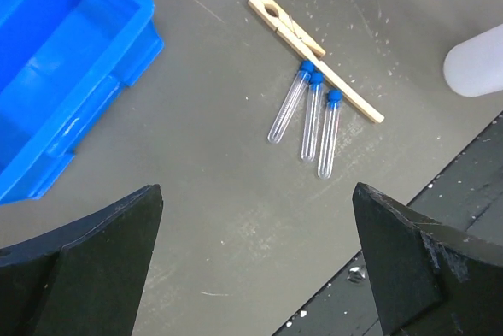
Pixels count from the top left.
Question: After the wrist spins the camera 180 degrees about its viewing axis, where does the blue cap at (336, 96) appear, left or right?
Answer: left

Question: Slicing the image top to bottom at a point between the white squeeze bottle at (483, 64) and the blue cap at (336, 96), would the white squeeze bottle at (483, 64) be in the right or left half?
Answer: right

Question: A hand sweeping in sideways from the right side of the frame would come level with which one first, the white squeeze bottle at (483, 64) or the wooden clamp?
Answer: the white squeeze bottle

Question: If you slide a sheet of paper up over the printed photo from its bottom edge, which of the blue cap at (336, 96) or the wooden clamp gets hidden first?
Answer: the blue cap

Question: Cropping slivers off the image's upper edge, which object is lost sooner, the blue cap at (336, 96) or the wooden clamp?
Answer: the wooden clamp

